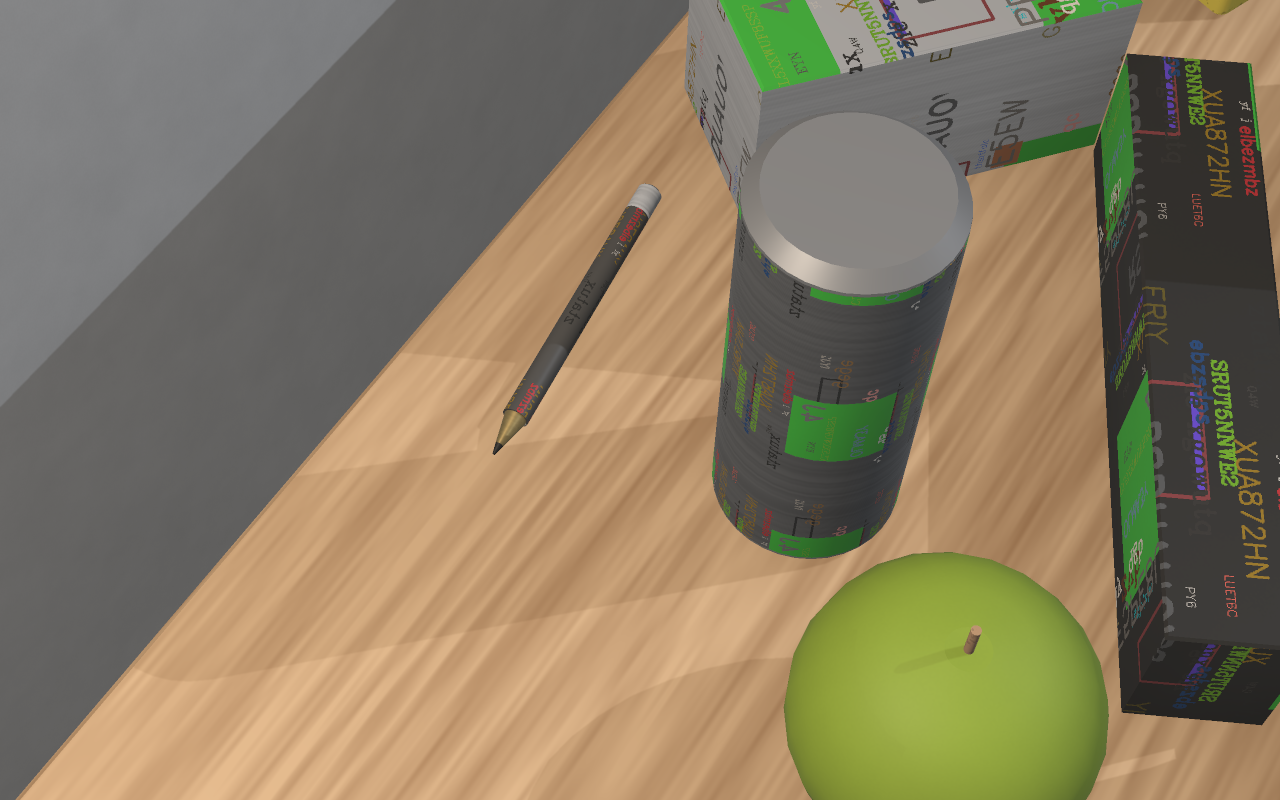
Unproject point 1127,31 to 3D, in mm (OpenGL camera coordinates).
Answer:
(145, 110, -562)

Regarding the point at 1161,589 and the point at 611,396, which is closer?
the point at 1161,589

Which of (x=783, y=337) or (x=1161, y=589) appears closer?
(x=783, y=337)

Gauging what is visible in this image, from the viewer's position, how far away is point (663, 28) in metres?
1.396

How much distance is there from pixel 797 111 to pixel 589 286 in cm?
8.1

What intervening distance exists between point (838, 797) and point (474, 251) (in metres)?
0.881

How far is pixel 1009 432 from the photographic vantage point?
550mm

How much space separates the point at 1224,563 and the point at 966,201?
0.122 m

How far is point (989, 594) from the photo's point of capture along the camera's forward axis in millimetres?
443

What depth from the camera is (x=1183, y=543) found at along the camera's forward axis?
0.477 meters

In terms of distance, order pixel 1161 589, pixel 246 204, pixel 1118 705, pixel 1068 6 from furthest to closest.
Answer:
pixel 246 204, pixel 1068 6, pixel 1118 705, pixel 1161 589

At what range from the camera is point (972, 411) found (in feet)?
1.815

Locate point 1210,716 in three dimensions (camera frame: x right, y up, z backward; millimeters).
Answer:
(151, -84, -499)

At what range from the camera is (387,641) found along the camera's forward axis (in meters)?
0.510

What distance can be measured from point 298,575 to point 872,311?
7.46 inches

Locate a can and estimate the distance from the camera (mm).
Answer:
[833, 326], 426 mm

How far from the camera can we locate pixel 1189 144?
0.548 metres

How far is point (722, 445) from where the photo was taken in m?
0.507
